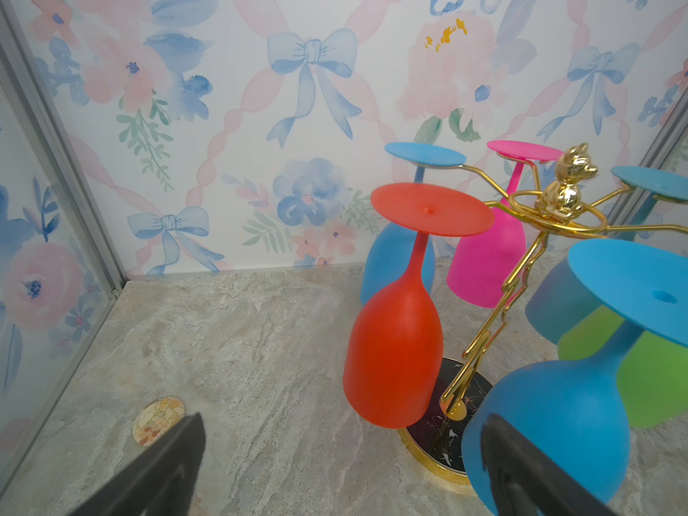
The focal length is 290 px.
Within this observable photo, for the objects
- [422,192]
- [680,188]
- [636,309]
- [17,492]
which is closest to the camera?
[636,309]

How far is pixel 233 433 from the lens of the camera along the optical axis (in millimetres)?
357

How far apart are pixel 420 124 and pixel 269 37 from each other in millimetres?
296

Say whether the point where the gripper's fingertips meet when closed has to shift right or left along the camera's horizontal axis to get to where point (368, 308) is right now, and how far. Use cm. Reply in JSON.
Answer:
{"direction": "right", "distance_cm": 2.1}

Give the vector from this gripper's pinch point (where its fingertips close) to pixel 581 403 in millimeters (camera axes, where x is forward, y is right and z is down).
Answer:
(61, 128, 19)

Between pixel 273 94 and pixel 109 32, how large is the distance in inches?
8.97

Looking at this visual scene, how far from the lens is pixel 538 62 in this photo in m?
0.548

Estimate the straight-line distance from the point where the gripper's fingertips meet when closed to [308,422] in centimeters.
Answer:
32.3

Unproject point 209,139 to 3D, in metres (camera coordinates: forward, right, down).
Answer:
(0.502, -0.232, -0.190)

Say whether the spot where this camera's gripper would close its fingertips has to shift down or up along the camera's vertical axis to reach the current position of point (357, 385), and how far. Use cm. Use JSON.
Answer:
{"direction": "down", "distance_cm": 4.4}

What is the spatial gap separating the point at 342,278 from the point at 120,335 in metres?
0.396

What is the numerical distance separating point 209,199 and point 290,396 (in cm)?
37.1

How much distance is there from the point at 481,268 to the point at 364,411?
0.690 ft

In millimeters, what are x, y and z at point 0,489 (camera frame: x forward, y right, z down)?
(315, -386, 243)

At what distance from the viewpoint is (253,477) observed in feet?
1.055

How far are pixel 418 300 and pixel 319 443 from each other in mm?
251

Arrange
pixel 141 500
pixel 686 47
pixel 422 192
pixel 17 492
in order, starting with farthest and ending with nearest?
pixel 686 47 → pixel 17 492 → pixel 422 192 → pixel 141 500

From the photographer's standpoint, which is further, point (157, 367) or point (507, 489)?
point (157, 367)

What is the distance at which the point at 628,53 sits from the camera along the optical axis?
569mm

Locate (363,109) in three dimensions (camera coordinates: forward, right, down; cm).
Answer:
(53.0, 3.4, -25.1)

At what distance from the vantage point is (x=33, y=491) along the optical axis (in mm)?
297

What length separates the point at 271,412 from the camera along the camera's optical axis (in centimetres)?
38.2

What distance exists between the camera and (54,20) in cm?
39.0

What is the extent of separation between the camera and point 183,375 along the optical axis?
0.414m

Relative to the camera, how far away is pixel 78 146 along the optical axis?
467mm

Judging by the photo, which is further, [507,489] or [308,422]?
[308,422]

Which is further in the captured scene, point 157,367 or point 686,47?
point 686,47
